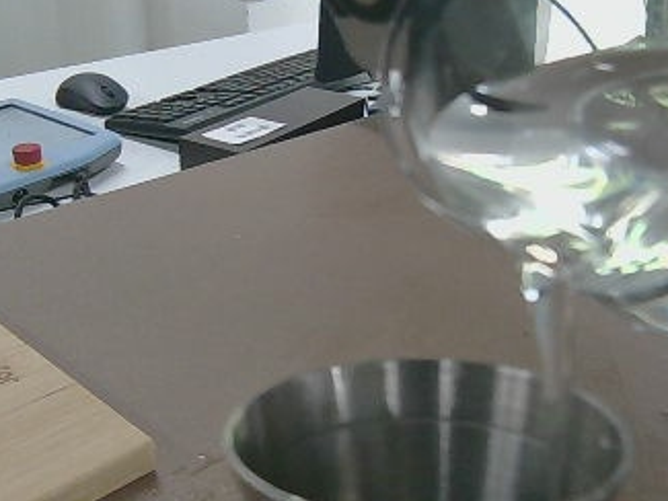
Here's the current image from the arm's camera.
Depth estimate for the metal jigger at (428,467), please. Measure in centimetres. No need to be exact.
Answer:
Approx. 13 cm.
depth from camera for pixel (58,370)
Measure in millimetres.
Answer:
Approx. 476 mm.
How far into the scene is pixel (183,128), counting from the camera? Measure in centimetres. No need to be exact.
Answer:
Approx. 110 cm.
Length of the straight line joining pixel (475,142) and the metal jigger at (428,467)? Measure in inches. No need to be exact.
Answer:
Approx. 2 in.
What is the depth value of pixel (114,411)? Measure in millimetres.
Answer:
Approx. 445 mm.
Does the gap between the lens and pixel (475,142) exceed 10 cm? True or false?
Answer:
True.
